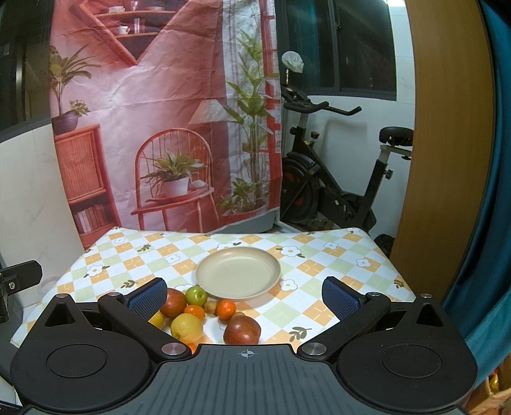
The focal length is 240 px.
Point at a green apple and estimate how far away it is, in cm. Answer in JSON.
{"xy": [196, 295], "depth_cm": 45.1}
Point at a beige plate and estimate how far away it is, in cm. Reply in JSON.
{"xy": [238, 271], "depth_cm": 56.7}
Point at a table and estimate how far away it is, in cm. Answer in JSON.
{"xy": [351, 271], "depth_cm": 53.7}
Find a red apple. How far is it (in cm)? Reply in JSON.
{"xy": [172, 302], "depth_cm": 42.0}
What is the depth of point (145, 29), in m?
0.727
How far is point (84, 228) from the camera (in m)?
0.894
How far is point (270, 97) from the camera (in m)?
1.279
